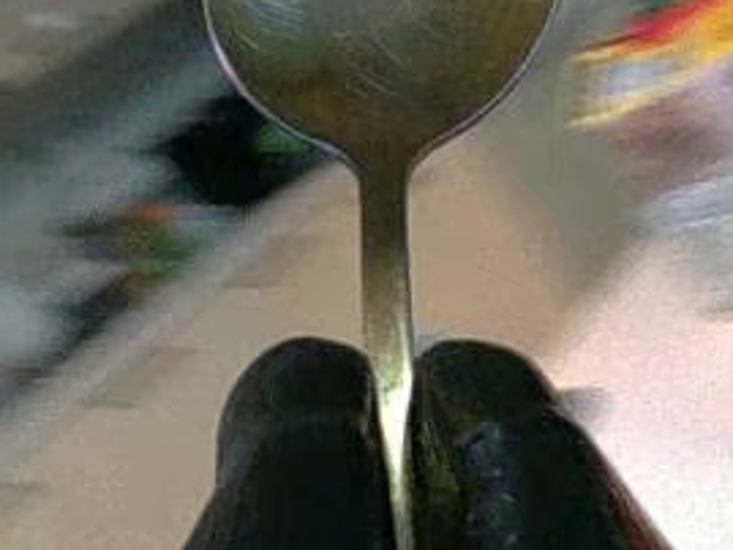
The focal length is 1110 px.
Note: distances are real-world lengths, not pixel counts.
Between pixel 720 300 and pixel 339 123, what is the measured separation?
39.8 centimetres

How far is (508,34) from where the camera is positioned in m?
0.122

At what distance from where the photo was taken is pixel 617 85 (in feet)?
1.606

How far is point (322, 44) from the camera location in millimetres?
116

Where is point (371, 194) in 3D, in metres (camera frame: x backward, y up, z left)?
(-0.114, 0.008, -0.001)

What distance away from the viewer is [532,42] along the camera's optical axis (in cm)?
12.2

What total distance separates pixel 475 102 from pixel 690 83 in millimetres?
342

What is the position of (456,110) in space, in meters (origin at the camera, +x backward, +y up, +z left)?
(-0.120, 0.018, -0.010)

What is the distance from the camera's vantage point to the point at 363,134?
0.116 meters

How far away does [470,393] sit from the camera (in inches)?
3.38

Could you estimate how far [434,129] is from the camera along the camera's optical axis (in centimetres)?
11.9

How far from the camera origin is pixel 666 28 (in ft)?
1.607

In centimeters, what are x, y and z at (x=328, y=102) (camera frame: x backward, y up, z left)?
(-11.6, 1.8, 0.4)

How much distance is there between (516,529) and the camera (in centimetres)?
6.7
